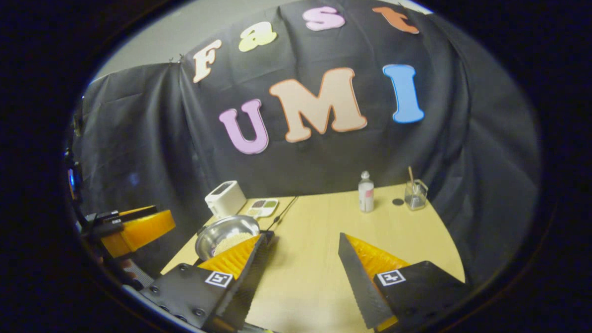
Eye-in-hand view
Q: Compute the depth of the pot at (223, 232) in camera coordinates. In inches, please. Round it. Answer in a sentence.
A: The estimated depth of the pot at (223, 232) from the camera is 22 inches.
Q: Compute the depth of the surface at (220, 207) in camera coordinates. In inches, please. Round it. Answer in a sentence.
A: The estimated depth of the surface at (220, 207) from the camera is 29 inches.
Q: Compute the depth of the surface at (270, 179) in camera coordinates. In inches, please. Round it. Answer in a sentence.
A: The estimated depth of the surface at (270, 179) from the camera is 35 inches.
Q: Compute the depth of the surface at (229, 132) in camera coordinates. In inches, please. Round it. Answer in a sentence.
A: The estimated depth of the surface at (229, 132) from the camera is 32 inches.
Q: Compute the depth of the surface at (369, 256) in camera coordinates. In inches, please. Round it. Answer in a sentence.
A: The estimated depth of the surface at (369, 256) from the camera is 4 inches.
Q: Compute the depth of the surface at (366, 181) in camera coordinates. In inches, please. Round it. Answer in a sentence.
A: The estimated depth of the surface at (366, 181) from the camera is 23 inches.
